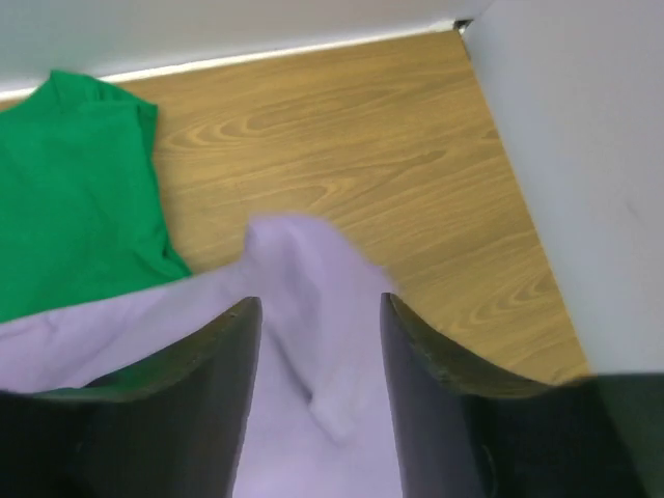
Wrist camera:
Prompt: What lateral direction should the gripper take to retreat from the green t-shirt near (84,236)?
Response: right

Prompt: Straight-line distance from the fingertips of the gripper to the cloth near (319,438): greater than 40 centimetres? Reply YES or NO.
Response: NO

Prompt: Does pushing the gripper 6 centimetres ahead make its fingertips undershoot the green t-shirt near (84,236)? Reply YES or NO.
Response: YES

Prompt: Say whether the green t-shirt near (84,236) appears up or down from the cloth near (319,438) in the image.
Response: up

